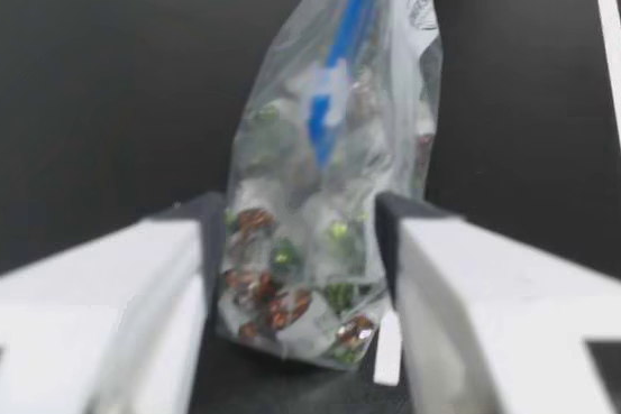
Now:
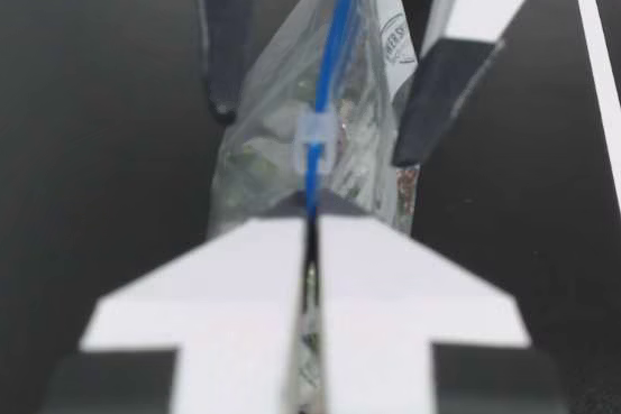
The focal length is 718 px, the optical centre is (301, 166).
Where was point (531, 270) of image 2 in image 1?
[538, 240]
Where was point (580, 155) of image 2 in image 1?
[589, 133]
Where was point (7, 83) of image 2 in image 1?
[34, 36]
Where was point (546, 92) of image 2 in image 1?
[559, 71]
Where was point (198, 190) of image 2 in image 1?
[219, 147]
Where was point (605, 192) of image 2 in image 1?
[613, 169]
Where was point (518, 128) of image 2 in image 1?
[530, 104]
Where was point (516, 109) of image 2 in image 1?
[529, 85]
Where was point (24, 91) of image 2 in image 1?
[51, 44]
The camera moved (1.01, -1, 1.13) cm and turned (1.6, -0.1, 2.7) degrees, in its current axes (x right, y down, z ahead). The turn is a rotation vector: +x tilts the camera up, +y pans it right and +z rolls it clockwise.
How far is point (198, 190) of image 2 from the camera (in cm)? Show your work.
Same point in image 1: (219, 147)
Lens distortion: small
Without the rotation = (219, 147) rotated by (-1.6, 0.1, -2.7) degrees = (220, 171)
Parallax in x = 220 - 198 = 22 px
Pixels from centre = 220 - 301 = -81 px
Depth = (focal length * move right - pixels from centre * move ahead) / parallax = (718 * 1.01 - (-81) * 1.13) / 22 = (725.18 - (-91.53)) / 22 = 816.71 / 22 = 37.1 cm
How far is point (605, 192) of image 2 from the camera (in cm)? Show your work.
Same point in image 1: (613, 169)
Lens distortion: small
Without the rotation = (613, 169) rotated by (-1.6, 0.1, -2.7) degrees = (615, 174)
Parallax in y = 174 - 192 = -18 px
Pixels from centre = 174 - 166 = 8 px
Depth = (focal length * move down - pixels from centre * move ahead) / parallax = (718 * (-1) - 8 * 1.13) / (-18) = (-718 - 9.04) / (-18) = -727.04 / (-18) = 40.4 cm
